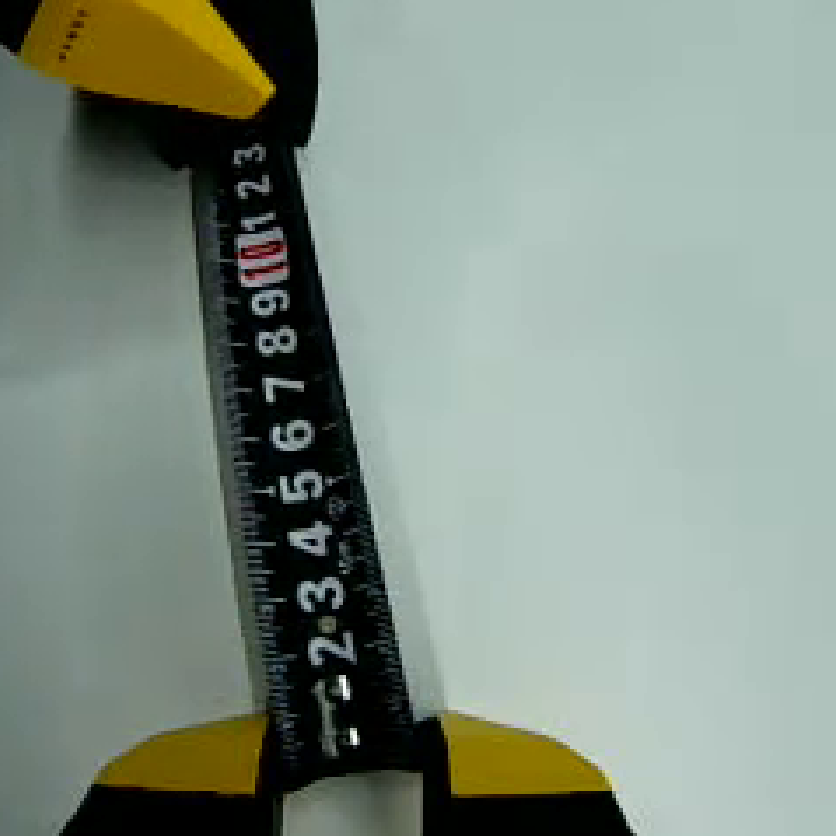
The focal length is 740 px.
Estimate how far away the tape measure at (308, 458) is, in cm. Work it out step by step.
Real size ≈ 2.2 cm
Opposite edges: (226, 474), (353, 450)
Apparent size = sqrt((353 - 226)^2 + (474 - 450)^2) = 129 px
Distance from the camera = focal length * real size / apparent size = 740 * 2.2 / 129 = 12.6 cm
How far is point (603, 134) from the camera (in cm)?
18.0
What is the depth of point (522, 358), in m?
0.156
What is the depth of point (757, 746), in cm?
12.0
